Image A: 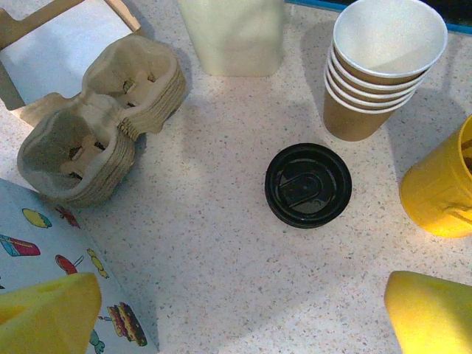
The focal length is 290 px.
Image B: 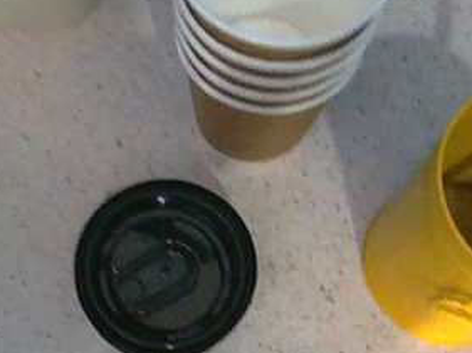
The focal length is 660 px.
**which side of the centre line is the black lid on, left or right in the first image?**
right

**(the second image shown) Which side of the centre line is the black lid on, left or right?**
left

